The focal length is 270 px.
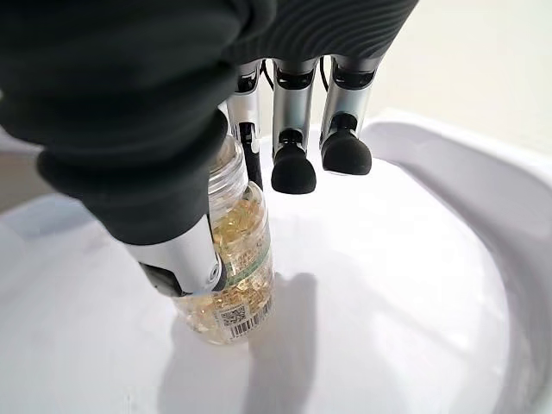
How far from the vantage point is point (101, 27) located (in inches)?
1.43

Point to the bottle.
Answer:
[228, 259]

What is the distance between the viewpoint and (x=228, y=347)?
141 millimetres

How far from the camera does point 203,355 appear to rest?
0.141 metres

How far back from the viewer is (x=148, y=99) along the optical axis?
1.73 inches

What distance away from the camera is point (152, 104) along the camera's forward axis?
4.4 centimetres
